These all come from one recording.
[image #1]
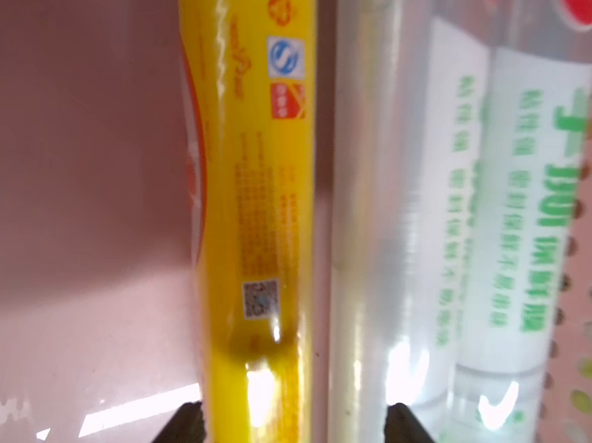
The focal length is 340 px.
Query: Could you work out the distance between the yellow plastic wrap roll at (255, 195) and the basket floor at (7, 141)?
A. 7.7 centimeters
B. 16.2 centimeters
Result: A
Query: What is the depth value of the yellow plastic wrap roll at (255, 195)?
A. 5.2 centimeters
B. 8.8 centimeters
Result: B
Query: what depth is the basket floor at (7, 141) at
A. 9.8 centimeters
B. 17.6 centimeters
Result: A
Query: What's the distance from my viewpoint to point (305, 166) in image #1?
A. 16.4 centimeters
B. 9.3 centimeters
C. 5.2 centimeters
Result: B
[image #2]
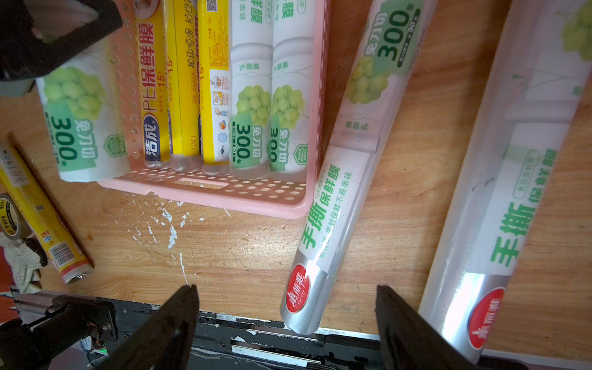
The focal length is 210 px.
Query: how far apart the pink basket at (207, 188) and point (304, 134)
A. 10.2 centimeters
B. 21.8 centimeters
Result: A
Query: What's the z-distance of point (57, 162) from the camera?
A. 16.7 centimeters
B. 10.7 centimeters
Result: A
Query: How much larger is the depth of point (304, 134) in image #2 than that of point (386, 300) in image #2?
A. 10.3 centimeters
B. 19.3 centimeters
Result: A
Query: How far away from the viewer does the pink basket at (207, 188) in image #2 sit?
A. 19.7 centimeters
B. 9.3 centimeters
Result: A
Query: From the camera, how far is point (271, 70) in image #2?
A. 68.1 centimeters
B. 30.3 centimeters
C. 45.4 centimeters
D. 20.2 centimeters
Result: D
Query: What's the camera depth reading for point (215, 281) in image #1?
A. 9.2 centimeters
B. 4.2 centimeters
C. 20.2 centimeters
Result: A
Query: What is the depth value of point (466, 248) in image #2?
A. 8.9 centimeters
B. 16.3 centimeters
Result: B
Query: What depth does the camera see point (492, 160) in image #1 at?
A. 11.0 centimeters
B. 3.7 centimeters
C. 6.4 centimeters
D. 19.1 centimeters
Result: A
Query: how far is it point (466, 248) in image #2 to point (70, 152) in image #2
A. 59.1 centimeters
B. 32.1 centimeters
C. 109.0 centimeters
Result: B
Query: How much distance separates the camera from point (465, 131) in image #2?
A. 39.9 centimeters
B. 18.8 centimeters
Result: B
